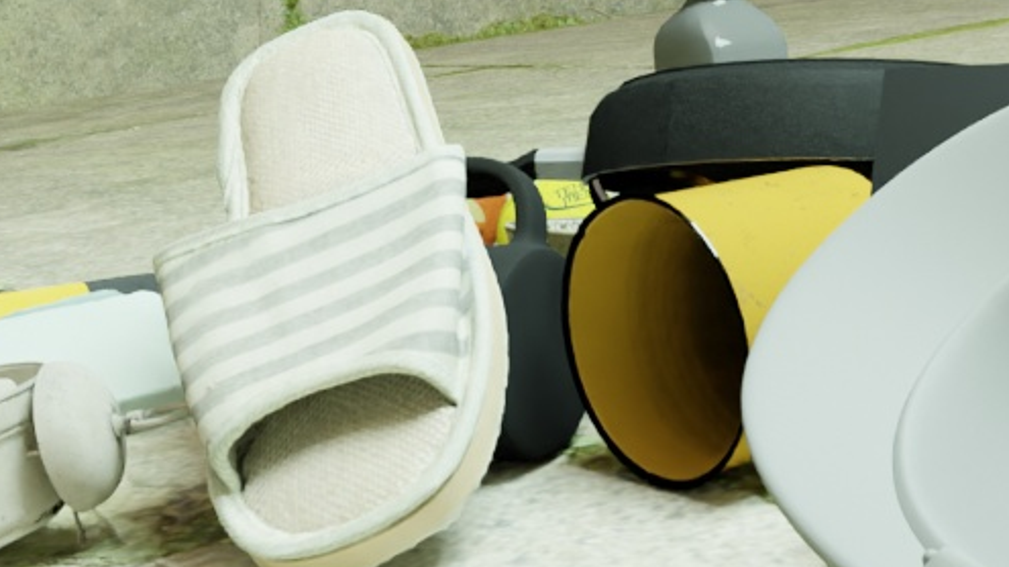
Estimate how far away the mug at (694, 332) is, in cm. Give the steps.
Endpoints: (713, 182), (713, 478)
Real size ≈ 10.4 cm
Size in the image = 478 − 182 = 296 px
Focal length ≈ 1870 px
Depth = focal length × real size ÷ size in the image = 1870 × 10.4 ÷ 296 = 65.7 cm
